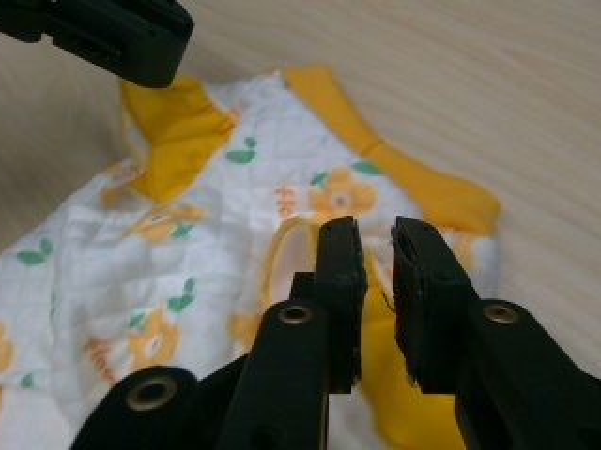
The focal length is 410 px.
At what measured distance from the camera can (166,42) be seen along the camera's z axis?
0.490 ft

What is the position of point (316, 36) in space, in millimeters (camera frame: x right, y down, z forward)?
(10, -110, 237)

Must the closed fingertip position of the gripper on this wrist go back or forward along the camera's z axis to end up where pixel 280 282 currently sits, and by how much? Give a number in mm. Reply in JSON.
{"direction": "forward", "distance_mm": 28}

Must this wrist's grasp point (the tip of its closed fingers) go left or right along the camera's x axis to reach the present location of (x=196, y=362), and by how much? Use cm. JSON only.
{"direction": "left", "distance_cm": 4.8}

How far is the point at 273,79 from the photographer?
200 millimetres

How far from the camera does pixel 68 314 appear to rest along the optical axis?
15.3cm

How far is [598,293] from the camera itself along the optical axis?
0.14m

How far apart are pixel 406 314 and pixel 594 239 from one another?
116 mm

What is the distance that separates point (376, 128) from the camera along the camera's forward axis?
0.641ft

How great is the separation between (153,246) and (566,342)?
15.2 centimetres

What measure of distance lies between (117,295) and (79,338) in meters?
0.02

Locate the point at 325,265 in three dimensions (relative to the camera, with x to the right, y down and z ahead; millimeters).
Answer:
(5, 8, 77)

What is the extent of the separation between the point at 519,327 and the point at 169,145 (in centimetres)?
17.1

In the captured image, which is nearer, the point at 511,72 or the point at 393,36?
the point at 511,72

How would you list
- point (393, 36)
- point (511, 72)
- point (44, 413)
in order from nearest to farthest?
point (44, 413)
point (511, 72)
point (393, 36)

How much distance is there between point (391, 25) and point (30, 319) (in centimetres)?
22.7

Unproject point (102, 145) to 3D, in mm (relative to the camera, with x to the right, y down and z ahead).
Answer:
(-107, -44, 233)

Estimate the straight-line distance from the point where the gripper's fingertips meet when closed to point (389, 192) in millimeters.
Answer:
51

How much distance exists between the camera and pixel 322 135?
0.579 feet

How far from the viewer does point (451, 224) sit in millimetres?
152

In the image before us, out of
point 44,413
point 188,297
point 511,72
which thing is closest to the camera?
point 188,297

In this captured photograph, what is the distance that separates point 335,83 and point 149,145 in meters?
0.09

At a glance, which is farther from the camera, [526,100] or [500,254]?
[526,100]

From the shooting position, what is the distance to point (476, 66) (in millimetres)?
200

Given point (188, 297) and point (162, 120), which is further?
point (162, 120)

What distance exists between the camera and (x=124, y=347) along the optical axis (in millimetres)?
140

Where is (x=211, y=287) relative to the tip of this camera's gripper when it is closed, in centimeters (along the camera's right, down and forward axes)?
(-4.8, 1.4, 2.6)
